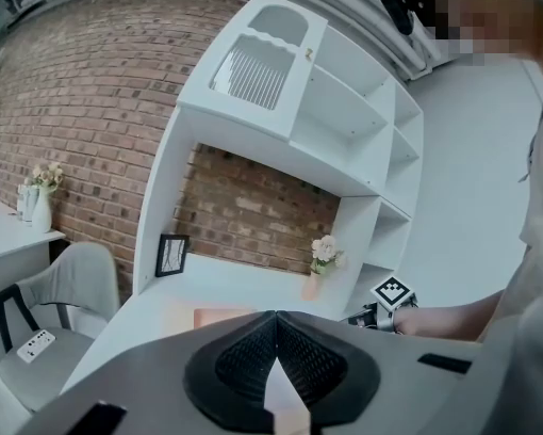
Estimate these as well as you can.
How much distance lies between the point at [152, 200] and the point at [300, 204], point to point (metres)?
0.622
Does the point at [163, 316] appear deeper in the image than the point at [242, 86]? Answer yes or no.
no
How far away does the point at [376, 152] sit from the point where this was shot (metres)?
0.593
Is it the case that the point at [152, 200] is closer to the camera than the point at [325, 171]? Answer yes or no.
yes
Depth of the point at [300, 204] from the viewer (metres)?
0.793
Kindly provide the distance between the point at [376, 152] and the point at [346, 238]. Give it in metres.
0.391
Report the depth value at the point at [346, 238]. Give it in metres.
0.652
distance the point at [325, 171] and the point at [163, 316]
Give it in metres.
0.634
